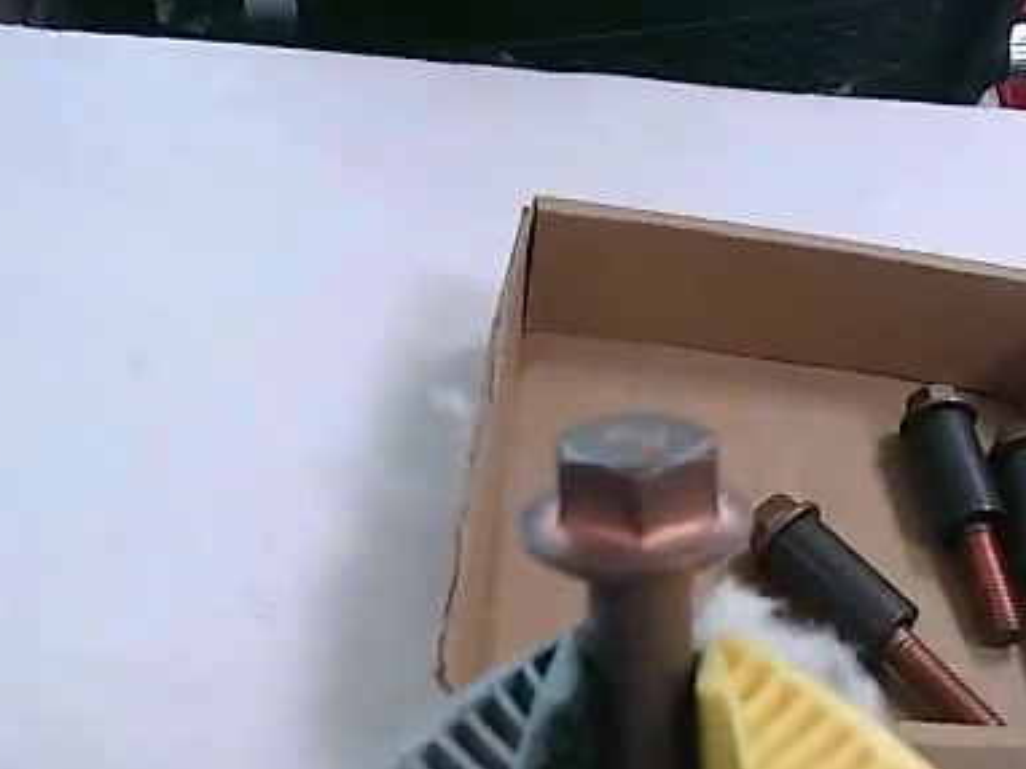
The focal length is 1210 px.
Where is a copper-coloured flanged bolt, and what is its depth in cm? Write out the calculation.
Location: (801, 557)
Endpoints: (851, 643), (900, 594)
Size in pixels = sqrt((900 - 851)**2 + (643 - 594)**2) = 69 px
Actual size ~ 1.7 cm
Depth = focal length * actual size / size in pixels = 1210 * 1.7 / 69 = 29.8 cm
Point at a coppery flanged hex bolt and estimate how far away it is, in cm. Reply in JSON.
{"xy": [640, 517], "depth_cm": 10.7}
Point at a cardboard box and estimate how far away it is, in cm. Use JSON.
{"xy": [788, 342], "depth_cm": 35.6}
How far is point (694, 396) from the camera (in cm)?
35.2
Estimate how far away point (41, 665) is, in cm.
26.1
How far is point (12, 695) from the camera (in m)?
0.255
